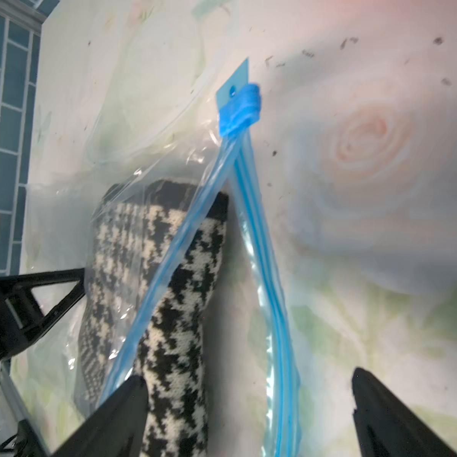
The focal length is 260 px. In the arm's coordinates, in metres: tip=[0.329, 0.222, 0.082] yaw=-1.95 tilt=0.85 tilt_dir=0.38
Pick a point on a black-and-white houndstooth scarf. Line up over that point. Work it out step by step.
Black-and-white houndstooth scarf: at (136, 224)
Spot straight below the gripper: (317, 340)
Gap right in the picture: about -0.113 m
Gap up in the picture: about 0.067 m
Picture right, in the arm's axes = (cos(yaw), sin(yaw)) = (cos(-1.95), sin(-1.95)) = (-0.370, -0.929)
Picture up, in the arm's axes = (-sin(yaw), cos(yaw)) = (0.929, -0.370)
Move = gap right * picture right + gap up * picture up = -0.113 * (-0.370, -0.929) + 0.067 * (0.929, -0.370) = (0.104, 0.080) m
Goal = tip + move = (0.329, 0.222) + (0.104, 0.080) = (0.433, 0.302) m
Length of the move = sqrt(0.104^2 + 0.080^2) = 0.131 m
Lined up before the move (within 0.02 m)? 0.131 >= 0.02, so no
